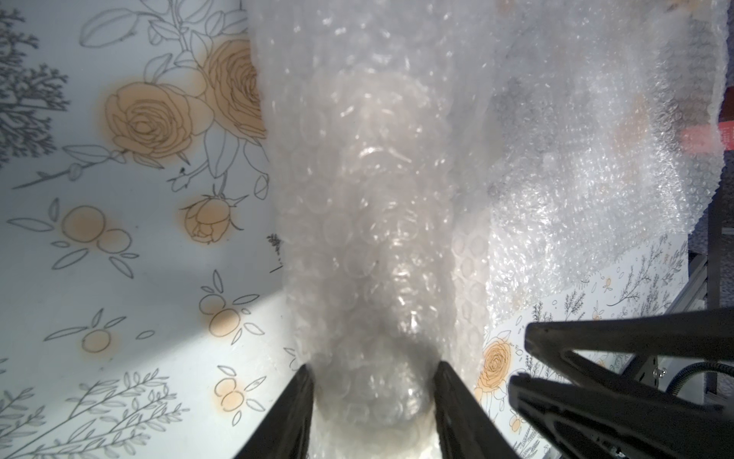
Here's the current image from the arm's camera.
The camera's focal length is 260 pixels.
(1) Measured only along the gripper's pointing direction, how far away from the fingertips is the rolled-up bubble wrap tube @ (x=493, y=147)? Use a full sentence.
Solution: In the gripper's forward direction, the gap from the tips to the rolled-up bubble wrap tube @ (x=493, y=147) measures 121 mm.
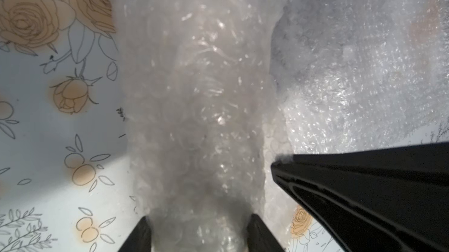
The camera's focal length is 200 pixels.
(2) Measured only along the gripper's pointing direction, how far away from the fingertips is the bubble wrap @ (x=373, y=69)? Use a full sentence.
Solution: In the gripper's forward direction, the gap from the tips to the bubble wrap @ (x=373, y=69) measures 149 mm.
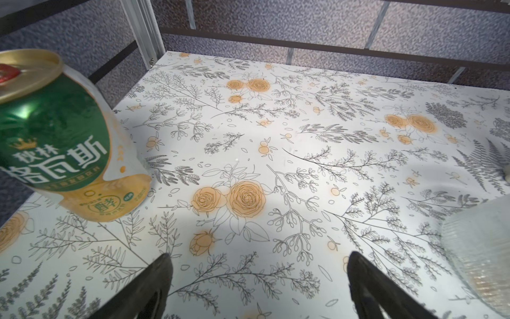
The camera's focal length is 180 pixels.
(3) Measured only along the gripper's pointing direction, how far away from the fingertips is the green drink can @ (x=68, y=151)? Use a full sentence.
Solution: In the gripper's forward direction, the gap from the tips to the green drink can @ (x=68, y=151) measures 31 mm.
